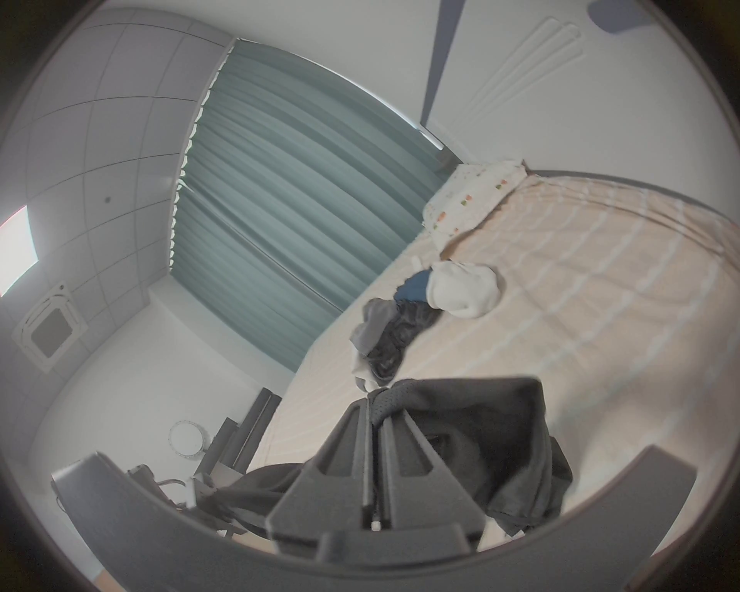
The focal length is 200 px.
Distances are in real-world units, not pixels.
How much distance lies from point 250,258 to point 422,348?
85.11 inches

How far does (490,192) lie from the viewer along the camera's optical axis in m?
0.547

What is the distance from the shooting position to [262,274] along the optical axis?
208.0 centimetres

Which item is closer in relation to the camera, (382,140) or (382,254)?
(382,140)

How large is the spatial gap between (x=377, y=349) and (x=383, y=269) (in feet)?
4.434

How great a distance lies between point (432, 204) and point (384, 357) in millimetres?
874

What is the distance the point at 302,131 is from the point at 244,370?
2976mm

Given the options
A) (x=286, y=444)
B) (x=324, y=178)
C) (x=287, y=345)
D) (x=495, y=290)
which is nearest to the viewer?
(x=495, y=290)

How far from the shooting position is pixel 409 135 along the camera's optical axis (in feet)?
3.982

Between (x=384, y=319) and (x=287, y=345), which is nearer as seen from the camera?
(x=384, y=319)

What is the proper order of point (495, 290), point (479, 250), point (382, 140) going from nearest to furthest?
point (495, 290) → point (479, 250) → point (382, 140)

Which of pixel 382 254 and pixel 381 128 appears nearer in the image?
pixel 381 128

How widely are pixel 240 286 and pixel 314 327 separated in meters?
1.075

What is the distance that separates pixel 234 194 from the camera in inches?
63.64

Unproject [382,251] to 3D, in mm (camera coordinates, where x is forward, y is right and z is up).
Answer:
(1719, 116, 392)

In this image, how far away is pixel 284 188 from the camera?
154.1 cm

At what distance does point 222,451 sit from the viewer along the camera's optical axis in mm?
1682

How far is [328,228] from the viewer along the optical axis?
5.538ft

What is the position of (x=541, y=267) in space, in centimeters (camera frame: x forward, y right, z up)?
(30.0, 32.2, 5.3)

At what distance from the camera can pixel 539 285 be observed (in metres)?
0.285

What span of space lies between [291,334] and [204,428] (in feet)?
6.067

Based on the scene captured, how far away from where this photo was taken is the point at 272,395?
8.390ft

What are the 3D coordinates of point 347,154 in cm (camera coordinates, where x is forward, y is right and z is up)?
(134.3, -17.1, 109.4)
